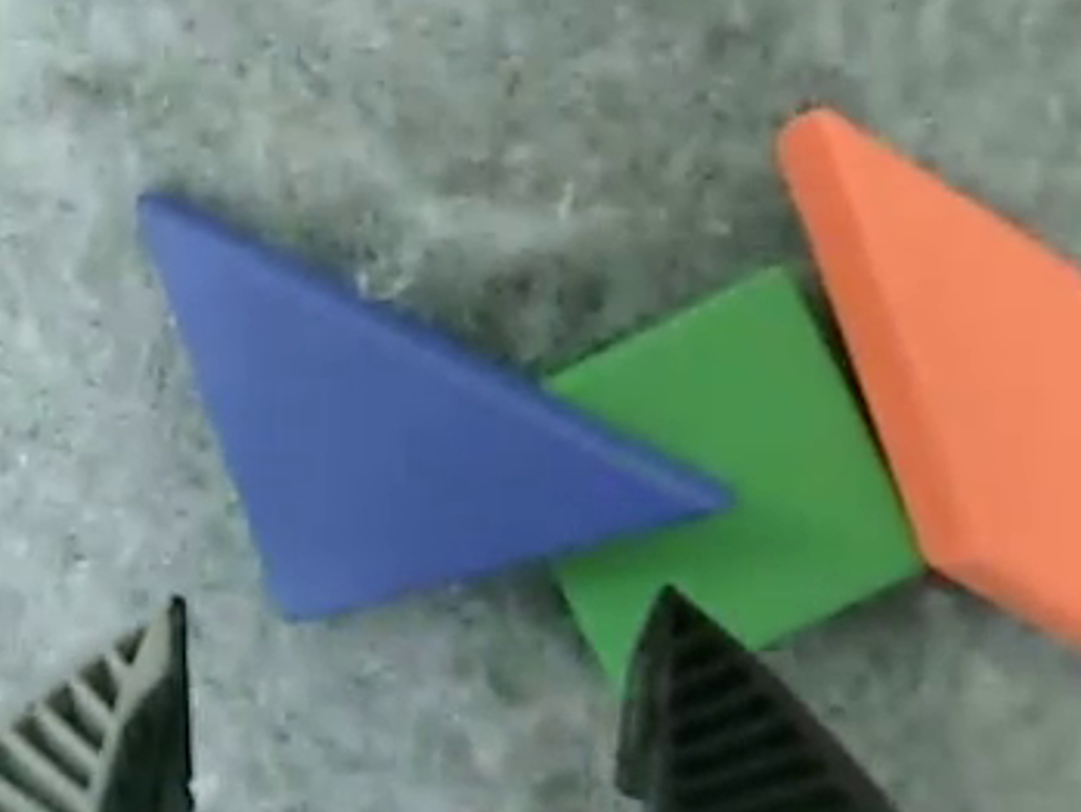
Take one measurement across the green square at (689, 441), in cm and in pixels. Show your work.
Actual span ≈ 3.6 cm
Edges: (645, 330), (771, 646)
Apparent span = √((771 - 645)² + (646 - 330)²) = 340 px
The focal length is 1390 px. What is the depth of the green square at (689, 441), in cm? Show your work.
Depth = focal length · actual span / apparent span = 1390 · 3.6 / 340 = 14.7 cm
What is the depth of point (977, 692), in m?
0.158
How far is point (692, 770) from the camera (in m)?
0.105
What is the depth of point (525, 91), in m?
0.154
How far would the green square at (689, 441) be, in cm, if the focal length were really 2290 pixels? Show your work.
Depth = focal length · actual span / apparent span = 2290 · 3.6 / 340 = 24.2 cm
